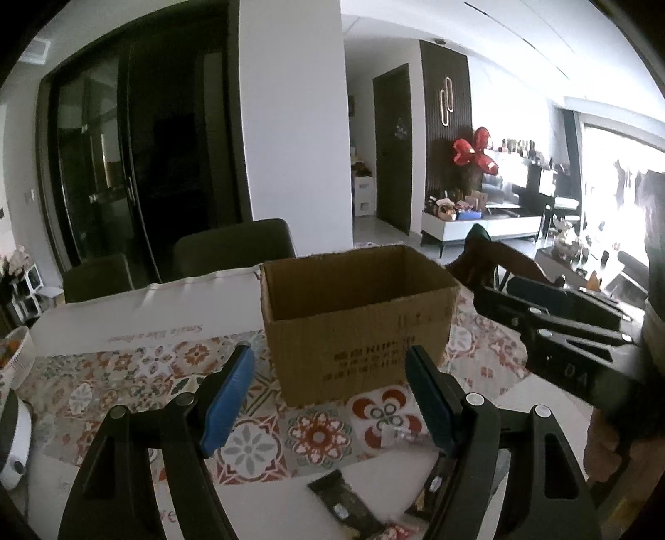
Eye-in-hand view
**Question:** Find the depth of the surface at [446, 109].
1: 12 feet
2: 3 feet
3: 6 feet
**Answer:** 3

**Question:** Find the depth of the surface at [508, 194].
1: 9 feet
2: 18 feet
3: 4 feet
4: 2 feet
**Answer:** 1

**Question:** Find the depth of the surface at [350, 388].
1: 1 foot
2: 2 feet
**Answer:** 1

**Question:** Find the depth of the surface at [410, 238].
1: 5 feet
2: 9 feet
**Answer:** 2

**Question:** Find the depth of the surface at [424, 217].
1: 8 feet
2: 15 feet
**Answer:** 1

**Question:** Check whether the distance from the camera to the surface at [461, 318] is below 2 feet.
1: No
2: Yes
**Answer:** 2

